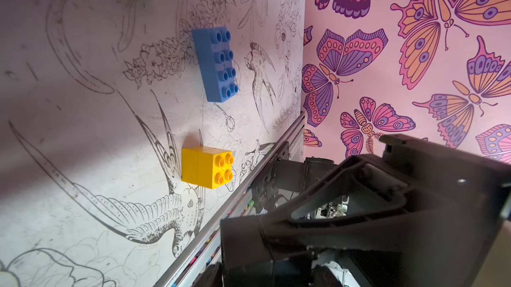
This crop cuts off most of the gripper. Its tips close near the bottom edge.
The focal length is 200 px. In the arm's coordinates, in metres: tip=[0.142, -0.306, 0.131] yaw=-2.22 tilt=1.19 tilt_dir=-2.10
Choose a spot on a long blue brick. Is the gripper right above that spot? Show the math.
Long blue brick: pixel (215, 63)
Spot straight below the gripper: (270, 276)
Gap right in the picture ≈ 0.110 m (measured parallel to the ground, though from here the point appears left of the landing spot)
Gap up in the picture ≈ 0.102 m
Picture right, in the arm's axes = (cos(yaw), sin(yaw)) = (cos(-2.22), sin(-2.22)) = (-0.605, -0.797)
Picture up, in the arm's axes = (-sin(yaw), cos(yaw)) = (0.797, -0.605)
Move = gap right × picture right + gap up × picture up = 0.110 × (-0.605, -0.797) + 0.102 × (0.797, -0.605) = (0.015, -0.149) m
Goal = tip + move = (0.142, -0.306) + (0.015, -0.149) = (0.157, -0.455) m
Distance to move = √(0.015² + (-0.149)²) = 0.150 m
Lined up (within 0.02 m)? 0.150 ≥ 0.02, so no
